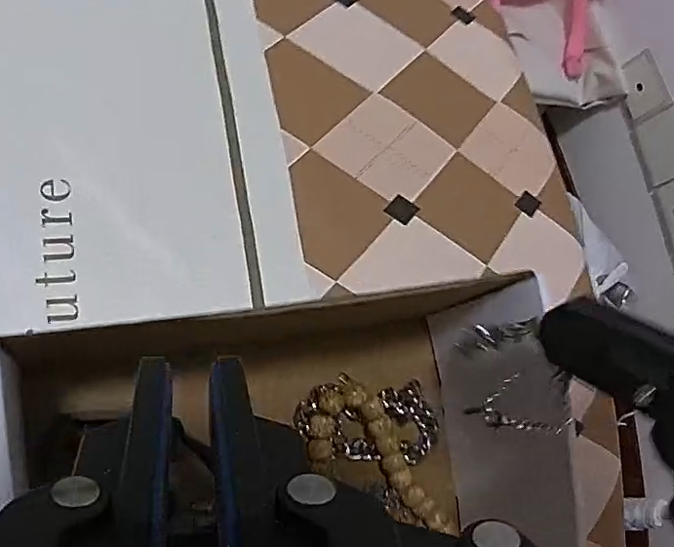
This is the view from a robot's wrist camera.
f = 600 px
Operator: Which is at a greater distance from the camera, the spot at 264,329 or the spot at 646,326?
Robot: spot at 264,329
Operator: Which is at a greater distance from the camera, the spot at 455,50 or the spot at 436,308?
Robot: spot at 455,50
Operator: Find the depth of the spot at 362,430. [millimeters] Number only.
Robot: 233
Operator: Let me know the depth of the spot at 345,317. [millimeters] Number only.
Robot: 204
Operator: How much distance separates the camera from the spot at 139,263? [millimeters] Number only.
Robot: 215
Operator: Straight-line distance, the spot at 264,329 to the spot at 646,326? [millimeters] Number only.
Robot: 116
